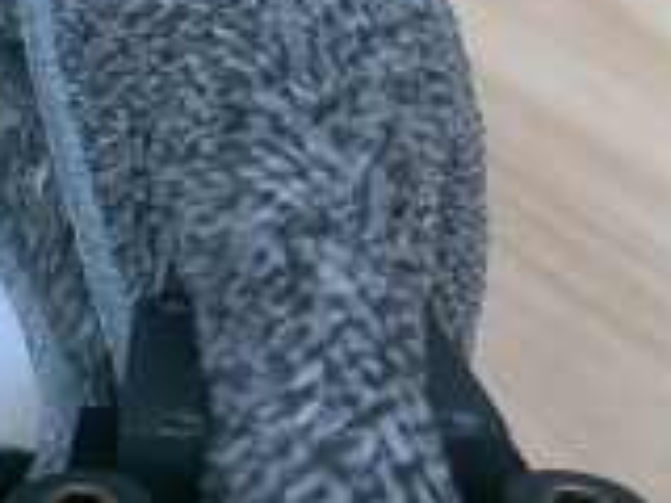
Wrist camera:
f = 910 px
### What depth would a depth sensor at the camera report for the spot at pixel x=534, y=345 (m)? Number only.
0.287

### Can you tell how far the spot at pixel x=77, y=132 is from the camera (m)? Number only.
0.096

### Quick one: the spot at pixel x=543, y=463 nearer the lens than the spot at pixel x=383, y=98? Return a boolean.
false

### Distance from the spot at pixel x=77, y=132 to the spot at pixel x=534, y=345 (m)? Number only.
0.214

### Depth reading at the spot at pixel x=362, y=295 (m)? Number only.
0.083

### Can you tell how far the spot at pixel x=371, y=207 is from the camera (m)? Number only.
0.090

